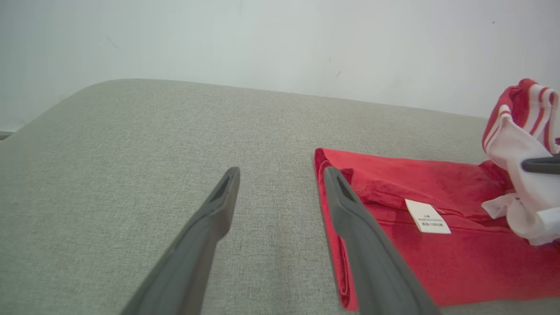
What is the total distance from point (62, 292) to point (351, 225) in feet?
0.636

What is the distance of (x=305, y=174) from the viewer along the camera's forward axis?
228mm

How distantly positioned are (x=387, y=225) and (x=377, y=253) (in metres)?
0.142

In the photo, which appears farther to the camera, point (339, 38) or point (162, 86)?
point (339, 38)

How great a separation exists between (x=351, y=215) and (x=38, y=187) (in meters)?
0.274

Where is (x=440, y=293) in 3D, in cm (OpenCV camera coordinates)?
(12.3, 10.7, 15.3)

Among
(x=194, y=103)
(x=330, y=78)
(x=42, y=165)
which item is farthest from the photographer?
(x=330, y=78)

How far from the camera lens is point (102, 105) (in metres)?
0.306

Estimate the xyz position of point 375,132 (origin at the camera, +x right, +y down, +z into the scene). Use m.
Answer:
(0.146, -0.027, 0.314)

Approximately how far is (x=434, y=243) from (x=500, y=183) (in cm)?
12.9

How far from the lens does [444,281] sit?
158 mm

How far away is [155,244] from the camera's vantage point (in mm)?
162

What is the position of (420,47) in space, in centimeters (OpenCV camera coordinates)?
(37.5, -27.1, 54.0)

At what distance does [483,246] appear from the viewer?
0.177 m

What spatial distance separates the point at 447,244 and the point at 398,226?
43 mm

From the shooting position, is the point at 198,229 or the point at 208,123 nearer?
the point at 198,229

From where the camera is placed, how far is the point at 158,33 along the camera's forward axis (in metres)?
0.494

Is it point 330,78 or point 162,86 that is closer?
point 162,86

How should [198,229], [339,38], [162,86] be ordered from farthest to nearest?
[339,38], [162,86], [198,229]

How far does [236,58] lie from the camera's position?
21.10 inches

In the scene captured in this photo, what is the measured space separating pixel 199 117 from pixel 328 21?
402mm

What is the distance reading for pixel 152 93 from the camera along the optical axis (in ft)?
1.140

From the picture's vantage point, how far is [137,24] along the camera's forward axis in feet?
1.575
